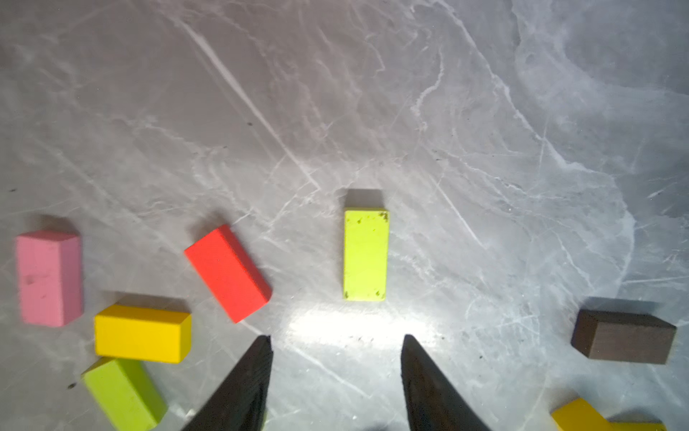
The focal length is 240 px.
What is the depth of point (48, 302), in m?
0.170
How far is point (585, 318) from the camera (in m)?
0.184
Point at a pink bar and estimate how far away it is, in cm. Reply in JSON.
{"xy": [50, 277], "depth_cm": 16.7}
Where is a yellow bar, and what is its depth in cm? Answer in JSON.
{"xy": [142, 333], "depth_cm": 17.4}
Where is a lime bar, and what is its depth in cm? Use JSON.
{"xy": [365, 255], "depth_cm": 16.4}
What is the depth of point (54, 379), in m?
0.197
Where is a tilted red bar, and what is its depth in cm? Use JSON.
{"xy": [227, 272], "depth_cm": 16.7}
